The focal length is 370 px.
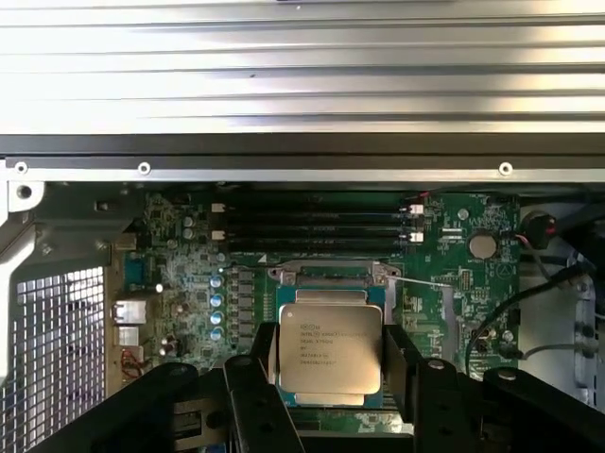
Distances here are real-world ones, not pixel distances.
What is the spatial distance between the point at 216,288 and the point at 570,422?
0.251 m

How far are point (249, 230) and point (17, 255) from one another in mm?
155

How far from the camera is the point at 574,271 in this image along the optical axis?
0.245 m

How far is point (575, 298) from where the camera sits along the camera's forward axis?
11.71 inches

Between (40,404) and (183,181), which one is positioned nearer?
(183,181)

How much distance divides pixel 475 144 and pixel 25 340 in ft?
0.718

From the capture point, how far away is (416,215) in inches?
10.70

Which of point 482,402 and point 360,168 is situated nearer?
point 482,402

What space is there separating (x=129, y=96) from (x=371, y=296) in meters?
0.281

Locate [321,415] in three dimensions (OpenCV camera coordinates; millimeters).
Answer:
(16, 147, 294)

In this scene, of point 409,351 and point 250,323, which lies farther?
point 250,323

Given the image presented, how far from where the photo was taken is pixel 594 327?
28.9 centimetres

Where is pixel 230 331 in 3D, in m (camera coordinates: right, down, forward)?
(-0.057, 0.080, 0.295)

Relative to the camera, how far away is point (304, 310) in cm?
14.3

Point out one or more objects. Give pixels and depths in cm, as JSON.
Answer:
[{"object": "cpu", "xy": [329, 348], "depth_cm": 14.1}, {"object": "black memory sticks", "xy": [312, 222], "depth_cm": 29.0}]

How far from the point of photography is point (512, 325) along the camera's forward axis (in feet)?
0.936

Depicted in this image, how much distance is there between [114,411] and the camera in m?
0.082

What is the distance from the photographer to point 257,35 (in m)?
0.314
